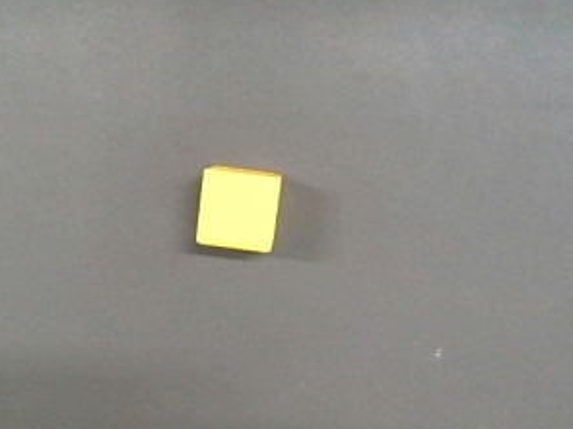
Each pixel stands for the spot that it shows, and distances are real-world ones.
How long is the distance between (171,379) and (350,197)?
19.0 centimetres

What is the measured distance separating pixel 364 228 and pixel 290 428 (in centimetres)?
16.1

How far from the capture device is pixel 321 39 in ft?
1.766

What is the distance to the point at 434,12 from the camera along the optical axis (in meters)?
0.537

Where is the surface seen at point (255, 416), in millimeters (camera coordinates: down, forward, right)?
(153, 558, -24)

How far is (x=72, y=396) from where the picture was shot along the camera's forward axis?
21.95 inches

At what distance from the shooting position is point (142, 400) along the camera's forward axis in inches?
21.95

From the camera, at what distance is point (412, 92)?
0.541 meters

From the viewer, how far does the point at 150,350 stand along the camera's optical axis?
55.5 cm

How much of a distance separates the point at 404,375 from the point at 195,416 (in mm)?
161

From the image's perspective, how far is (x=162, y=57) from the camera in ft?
1.769

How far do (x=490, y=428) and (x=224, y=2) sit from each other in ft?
1.197

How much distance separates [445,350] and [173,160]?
0.243 m

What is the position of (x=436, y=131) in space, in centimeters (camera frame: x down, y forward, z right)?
(-5.8, 54.3, 10.4)

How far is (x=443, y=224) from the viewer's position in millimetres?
547

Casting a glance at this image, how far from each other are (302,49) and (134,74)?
119 millimetres

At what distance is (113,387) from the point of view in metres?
0.557

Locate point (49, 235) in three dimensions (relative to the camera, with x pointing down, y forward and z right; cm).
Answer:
(1.6, 54.8, -17.5)
